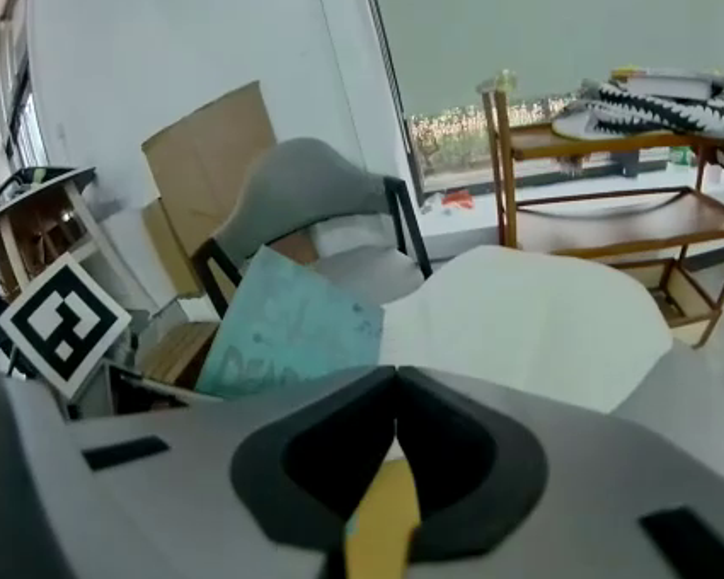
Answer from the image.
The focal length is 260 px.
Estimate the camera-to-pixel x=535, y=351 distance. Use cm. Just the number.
38.7

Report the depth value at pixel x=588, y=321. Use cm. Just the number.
34.1

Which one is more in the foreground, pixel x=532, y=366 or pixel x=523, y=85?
pixel x=532, y=366

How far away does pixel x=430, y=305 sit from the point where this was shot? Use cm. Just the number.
44.5

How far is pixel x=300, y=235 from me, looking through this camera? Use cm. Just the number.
90.6

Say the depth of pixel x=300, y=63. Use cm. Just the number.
57.7

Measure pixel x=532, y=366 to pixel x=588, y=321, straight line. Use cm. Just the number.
12.5

